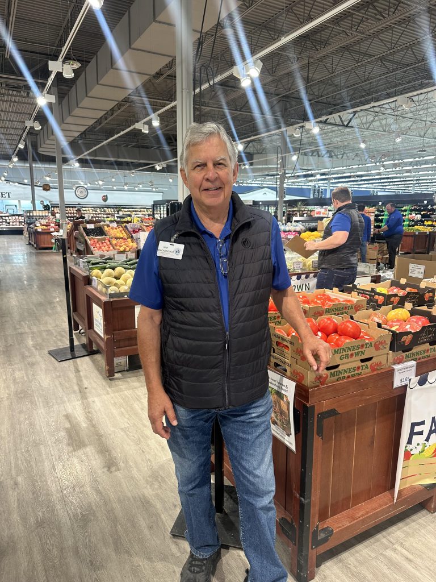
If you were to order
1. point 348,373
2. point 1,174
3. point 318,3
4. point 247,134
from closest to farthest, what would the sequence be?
point 348,373, point 318,3, point 247,134, point 1,174

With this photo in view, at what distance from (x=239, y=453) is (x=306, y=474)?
0.33 metres

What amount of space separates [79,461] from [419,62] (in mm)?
11989

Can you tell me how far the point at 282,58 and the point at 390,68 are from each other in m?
3.08

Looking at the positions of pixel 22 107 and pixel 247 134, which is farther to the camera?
pixel 247 134

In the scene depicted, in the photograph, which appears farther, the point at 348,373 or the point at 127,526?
the point at 127,526

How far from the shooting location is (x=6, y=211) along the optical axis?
31281 millimetres

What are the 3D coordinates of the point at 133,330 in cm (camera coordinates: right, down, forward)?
(-84, 39, 395)

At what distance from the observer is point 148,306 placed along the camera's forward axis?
1.42m

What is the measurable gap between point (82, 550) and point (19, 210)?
34312 millimetres

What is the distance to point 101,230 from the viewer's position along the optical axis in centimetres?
759

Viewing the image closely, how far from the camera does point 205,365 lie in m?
1.36

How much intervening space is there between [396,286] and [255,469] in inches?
80.1

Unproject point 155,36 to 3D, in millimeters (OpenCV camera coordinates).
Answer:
(-1007, -4078, 6336)

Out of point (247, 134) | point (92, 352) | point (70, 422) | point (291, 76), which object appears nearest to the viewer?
point (70, 422)

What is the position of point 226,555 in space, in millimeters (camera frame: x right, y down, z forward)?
(39, 1242, 1859)

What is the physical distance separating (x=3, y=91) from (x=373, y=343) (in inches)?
524

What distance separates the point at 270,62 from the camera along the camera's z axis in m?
10.6

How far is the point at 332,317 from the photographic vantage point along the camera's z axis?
198cm

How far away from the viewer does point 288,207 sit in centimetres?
2291

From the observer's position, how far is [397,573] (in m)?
1.75

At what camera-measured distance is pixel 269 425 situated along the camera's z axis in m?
1.52

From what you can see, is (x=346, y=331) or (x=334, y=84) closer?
(x=346, y=331)
